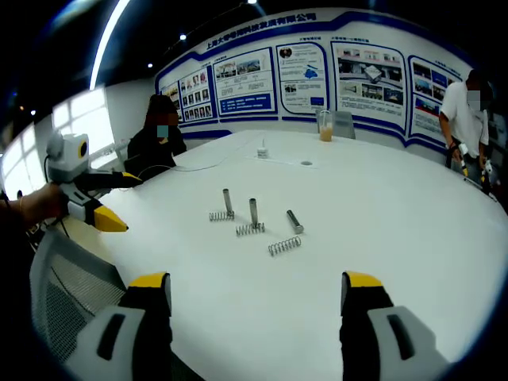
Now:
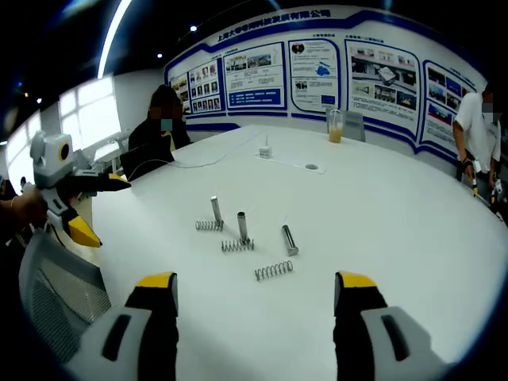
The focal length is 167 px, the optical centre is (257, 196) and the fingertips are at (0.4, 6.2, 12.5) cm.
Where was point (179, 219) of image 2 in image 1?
[190, 215]
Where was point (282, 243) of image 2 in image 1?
[288, 225]
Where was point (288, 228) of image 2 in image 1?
[292, 212]
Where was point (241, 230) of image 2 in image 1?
[252, 215]
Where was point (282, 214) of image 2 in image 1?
[286, 203]
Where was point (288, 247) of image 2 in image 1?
[294, 226]
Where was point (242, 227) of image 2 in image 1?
[253, 212]
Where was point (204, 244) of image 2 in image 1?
[217, 232]
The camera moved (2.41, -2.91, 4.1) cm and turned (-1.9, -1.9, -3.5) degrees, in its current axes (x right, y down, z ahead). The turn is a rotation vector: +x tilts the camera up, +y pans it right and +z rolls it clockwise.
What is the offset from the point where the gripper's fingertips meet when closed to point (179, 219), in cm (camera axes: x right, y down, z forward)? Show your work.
In image 1: (190, 215)
Lens distortion: too large to triangulate
Depth ≈ 32.1 cm
Right of the camera ≈ -16.2 cm
Down from the camera ≈ 4.8 cm
Offset = (right, down, depth) - fingertips = (-16.2, 4.8, 32.1) - (0.4, 6.2, 12.5) = (-16.6, -1.4, 19.6) cm
Between the fingers? no
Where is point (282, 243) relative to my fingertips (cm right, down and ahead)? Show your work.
In image 1: (288, 225)
Lens distortion: too large to triangulate
Depth ≈ 26.1 cm
Right of the camera ≈ 4.1 cm
Down from the camera ≈ 7.6 cm
Offset = (right, down, depth) - fingertips = (4.1, 7.6, 26.1) - (0.4, 6.2, 12.5) = (3.7, 1.4, 13.6) cm
Between the fingers? no
